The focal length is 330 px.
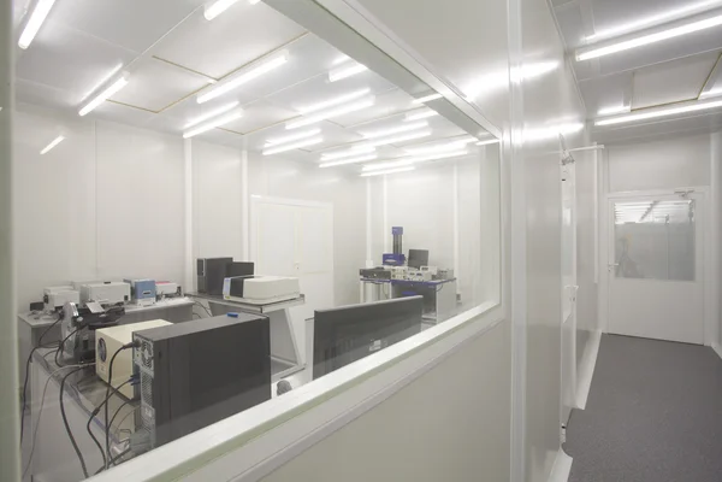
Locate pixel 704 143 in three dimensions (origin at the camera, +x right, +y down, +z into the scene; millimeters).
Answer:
(4963, -1399, 4820)

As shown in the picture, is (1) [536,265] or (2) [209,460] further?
(1) [536,265]

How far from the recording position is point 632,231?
17.4 feet

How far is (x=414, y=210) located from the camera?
676 centimetres

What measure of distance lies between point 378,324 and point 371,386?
22.9 inches

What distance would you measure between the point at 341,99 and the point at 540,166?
7.30 ft

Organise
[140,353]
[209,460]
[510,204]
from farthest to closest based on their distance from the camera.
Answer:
1. [510,204]
2. [140,353]
3. [209,460]

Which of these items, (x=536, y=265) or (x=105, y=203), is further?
(x=105, y=203)

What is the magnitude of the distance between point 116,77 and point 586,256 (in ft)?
16.9

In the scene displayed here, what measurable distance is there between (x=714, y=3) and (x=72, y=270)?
189 inches

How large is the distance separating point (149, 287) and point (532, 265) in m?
3.59

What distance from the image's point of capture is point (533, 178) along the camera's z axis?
1858mm

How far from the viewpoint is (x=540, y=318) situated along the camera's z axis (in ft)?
6.69

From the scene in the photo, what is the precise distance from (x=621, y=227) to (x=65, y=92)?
7191 mm

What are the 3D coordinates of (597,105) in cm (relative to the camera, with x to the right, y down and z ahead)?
(285, -163, 403)

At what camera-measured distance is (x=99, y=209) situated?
10.8ft

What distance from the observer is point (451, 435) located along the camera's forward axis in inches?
44.6

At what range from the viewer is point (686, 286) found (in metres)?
4.91

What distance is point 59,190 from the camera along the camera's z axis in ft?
6.69

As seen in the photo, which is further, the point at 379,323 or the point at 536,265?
the point at 536,265

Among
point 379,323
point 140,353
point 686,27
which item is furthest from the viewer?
point 686,27

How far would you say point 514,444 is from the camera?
1669mm

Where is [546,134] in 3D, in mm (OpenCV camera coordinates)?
(1231, -705, 2209)
